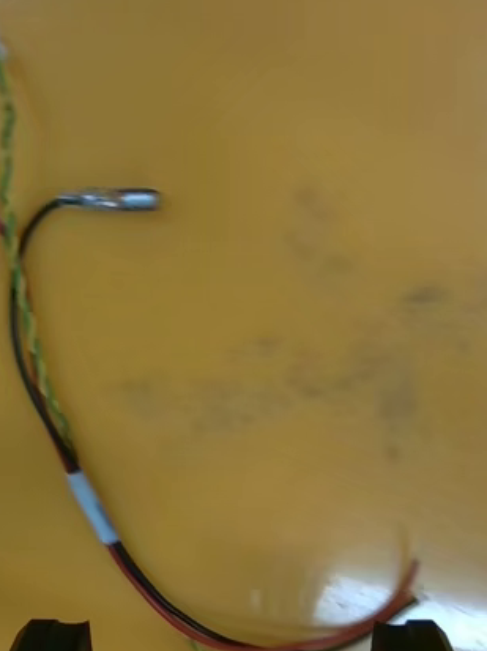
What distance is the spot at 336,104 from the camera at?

14.0cm

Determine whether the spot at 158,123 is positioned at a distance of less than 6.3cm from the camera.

No

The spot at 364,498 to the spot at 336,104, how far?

10.2cm

